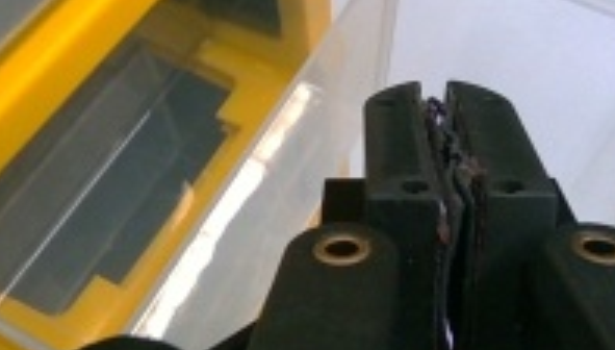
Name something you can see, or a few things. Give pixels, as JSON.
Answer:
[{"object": "drawer", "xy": [519, 82]}]

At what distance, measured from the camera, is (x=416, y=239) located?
0.080 meters

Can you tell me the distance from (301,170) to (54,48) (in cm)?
6.5

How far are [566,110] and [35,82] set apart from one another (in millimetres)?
130

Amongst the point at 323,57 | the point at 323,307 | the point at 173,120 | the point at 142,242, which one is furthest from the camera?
the point at 173,120

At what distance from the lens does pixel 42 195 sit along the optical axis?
0.706ft

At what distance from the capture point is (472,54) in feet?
0.588

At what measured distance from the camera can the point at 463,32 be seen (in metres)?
0.174

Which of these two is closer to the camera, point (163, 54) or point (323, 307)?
point (323, 307)

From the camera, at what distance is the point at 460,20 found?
0.172 m

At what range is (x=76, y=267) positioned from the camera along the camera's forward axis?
20.5 centimetres

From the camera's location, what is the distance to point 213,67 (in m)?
0.236

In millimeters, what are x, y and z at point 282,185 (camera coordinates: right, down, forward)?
(-5, 2, 156)

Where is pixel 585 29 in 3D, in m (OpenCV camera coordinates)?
(0.066, -0.034, 0.153)

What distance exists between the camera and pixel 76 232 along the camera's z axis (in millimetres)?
211

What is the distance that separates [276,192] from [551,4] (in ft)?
0.255

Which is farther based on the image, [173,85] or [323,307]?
[173,85]

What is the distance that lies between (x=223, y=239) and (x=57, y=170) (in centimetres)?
10.6
